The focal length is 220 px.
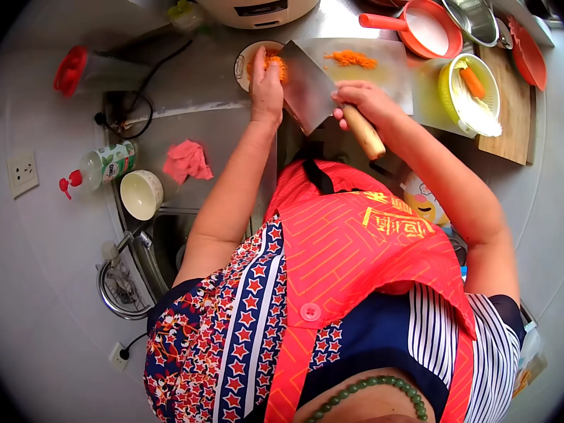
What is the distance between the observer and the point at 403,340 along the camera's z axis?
135 mm

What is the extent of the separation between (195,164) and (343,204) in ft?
1.31

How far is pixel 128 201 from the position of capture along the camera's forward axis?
0.53 m

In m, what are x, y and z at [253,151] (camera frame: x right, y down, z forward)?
(-0.042, -0.090, 0.314)

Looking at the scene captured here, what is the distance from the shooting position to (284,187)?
1.751ft

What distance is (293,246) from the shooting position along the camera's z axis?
0.20 m

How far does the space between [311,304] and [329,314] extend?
0.02 m

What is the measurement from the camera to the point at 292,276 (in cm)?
18.0

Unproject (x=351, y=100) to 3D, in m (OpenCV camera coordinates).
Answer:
(0.093, -0.150, 0.253)

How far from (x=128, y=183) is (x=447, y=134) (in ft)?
2.88

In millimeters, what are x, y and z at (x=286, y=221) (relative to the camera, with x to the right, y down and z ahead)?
(4, 11, 231)

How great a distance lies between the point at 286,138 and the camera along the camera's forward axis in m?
1.21

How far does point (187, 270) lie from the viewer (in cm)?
25.5

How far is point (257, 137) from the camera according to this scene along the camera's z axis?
0.31 meters

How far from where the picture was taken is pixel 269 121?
304 mm

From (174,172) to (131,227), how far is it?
0.27 metres

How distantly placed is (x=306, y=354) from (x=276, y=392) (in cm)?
3.8
